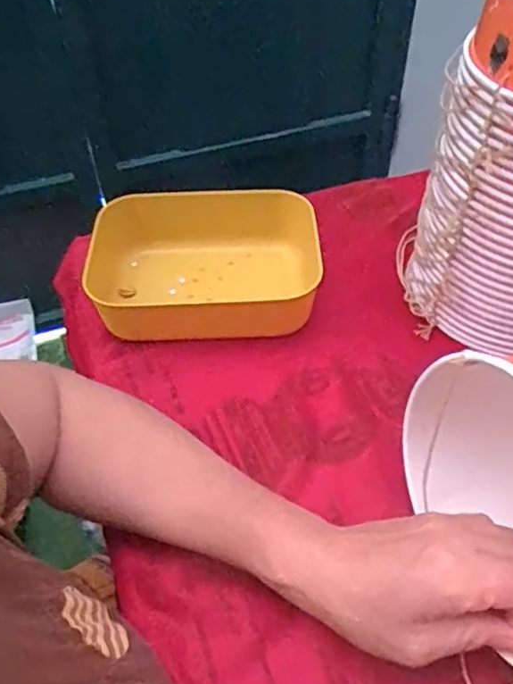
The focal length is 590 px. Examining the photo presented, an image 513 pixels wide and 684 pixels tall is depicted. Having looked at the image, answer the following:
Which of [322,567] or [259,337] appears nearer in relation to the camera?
[322,567]

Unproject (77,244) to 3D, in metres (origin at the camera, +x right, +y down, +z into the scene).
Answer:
(-0.183, -0.100, 0.591)

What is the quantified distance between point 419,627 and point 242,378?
0.733ft

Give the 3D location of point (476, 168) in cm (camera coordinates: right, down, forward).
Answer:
(14.3, -11.3, 38.1)

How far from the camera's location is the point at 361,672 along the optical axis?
338 mm

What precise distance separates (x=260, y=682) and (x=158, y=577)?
8.5 cm

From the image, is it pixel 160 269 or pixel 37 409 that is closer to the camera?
pixel 37 409

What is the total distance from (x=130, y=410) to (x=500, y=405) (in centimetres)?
22.6

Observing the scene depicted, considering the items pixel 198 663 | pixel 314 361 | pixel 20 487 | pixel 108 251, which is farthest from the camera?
pixel 108 251

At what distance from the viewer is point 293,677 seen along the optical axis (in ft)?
1.10

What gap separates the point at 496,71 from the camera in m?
0.35

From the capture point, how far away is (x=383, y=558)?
309mm

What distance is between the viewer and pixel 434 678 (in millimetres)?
336

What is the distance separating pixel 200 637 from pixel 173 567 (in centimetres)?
4.4

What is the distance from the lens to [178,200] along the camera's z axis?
546 millimetres

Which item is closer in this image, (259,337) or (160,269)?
(259,337)

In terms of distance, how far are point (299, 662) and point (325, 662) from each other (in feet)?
0.05

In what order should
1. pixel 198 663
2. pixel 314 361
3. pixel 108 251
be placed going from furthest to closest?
pixel 108 251
pixel 314 361
pixel 198 663

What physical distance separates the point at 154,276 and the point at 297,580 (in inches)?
12.96

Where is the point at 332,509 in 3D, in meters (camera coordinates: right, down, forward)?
(0.051, 0.112, 0.401)

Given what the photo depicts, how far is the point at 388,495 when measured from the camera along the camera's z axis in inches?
15.93

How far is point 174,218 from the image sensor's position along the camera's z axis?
55.1cm

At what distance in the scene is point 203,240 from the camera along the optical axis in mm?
563
